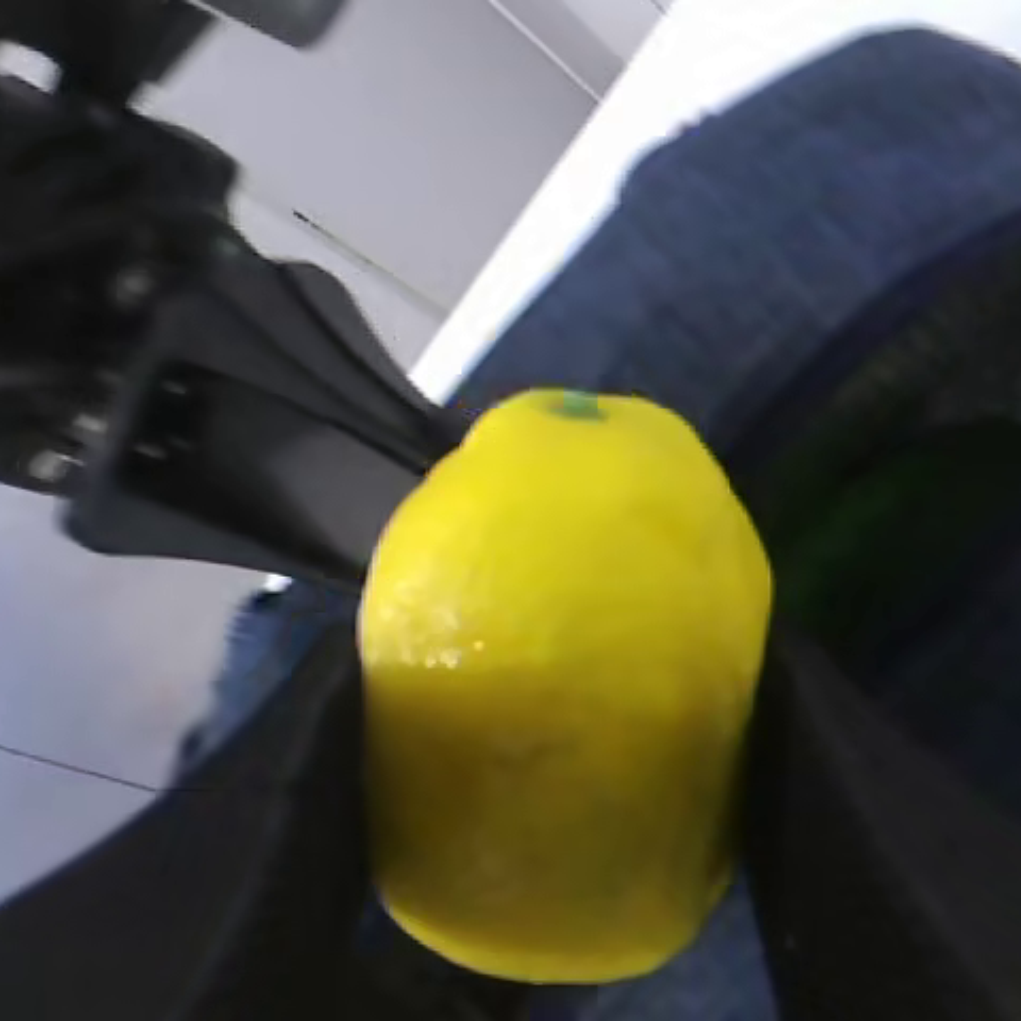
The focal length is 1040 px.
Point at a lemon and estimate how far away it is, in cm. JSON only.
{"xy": [566, 607], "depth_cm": 9.9}
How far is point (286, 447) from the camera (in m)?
0.195
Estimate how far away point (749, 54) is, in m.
0.596
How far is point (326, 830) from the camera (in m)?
0.088
